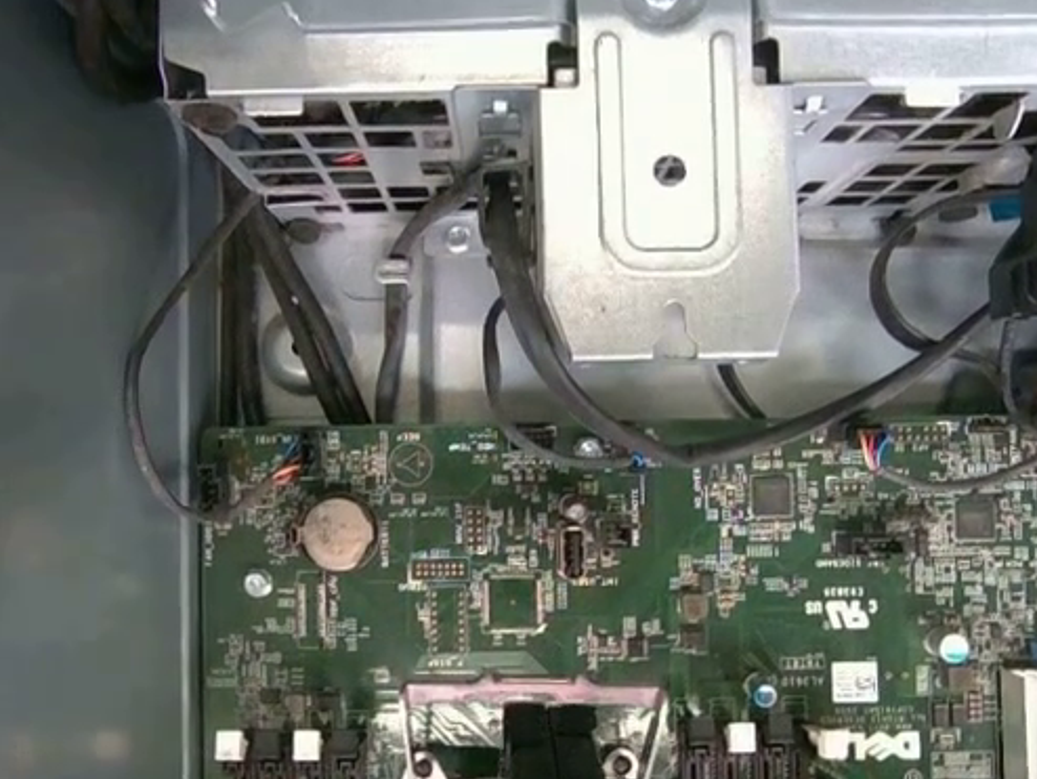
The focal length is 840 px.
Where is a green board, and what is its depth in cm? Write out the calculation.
Location: (670, 593)
Endpoints: (205, 629), (997, 675)
Apparent size = sqrt((997 - 205)^2 + (675 - 629)^2) = 793 px
True size: about 22.5 cm
Depth = focal length * true size / apparent size = 840 * 22.5 / 793 = 23.8 cm
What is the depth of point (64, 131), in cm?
17.0
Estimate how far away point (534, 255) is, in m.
0.166
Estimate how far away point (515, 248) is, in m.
0.169
